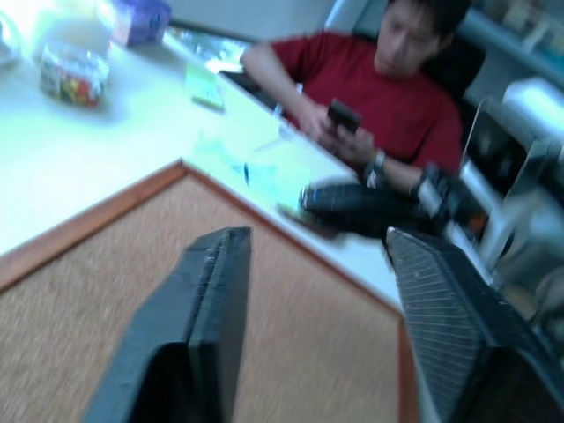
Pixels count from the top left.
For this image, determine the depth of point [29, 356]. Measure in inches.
approximately 7.0 inches

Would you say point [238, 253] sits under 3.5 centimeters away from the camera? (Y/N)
N

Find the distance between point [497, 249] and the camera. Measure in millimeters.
approximately 192 millimeters

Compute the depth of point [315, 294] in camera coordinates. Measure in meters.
approximately 0.339 meters

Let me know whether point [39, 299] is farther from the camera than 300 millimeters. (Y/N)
N

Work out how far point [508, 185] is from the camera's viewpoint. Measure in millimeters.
approximately 174 millimeters

